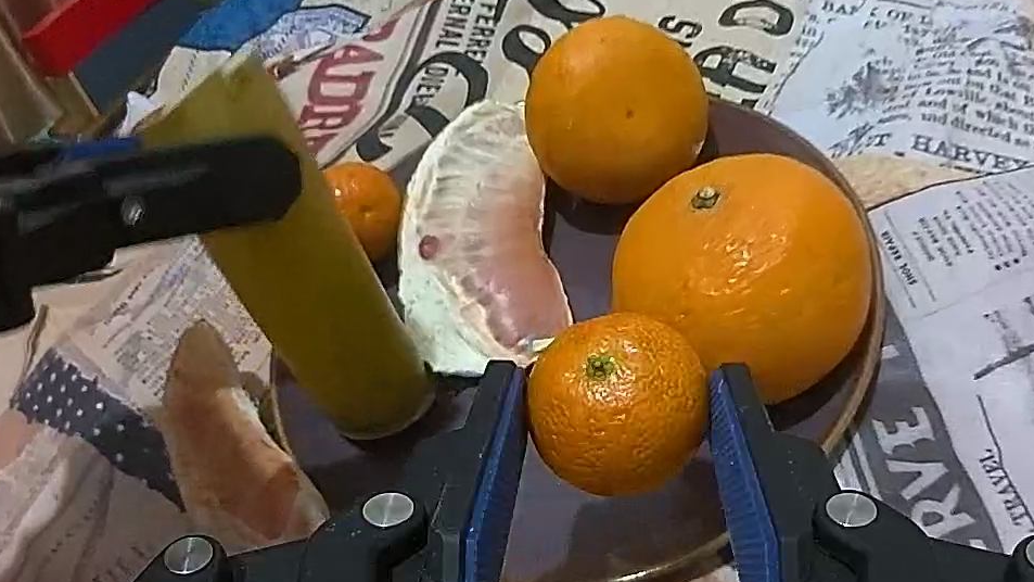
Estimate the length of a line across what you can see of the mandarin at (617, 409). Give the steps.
Real span ≈ 3.3 cm
Edges: (617, 311), (617, 496)
Apparent span = 496 − 311 = 185 px
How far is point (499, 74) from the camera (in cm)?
34.1
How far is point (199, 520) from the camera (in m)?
0.16
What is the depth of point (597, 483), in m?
0.11
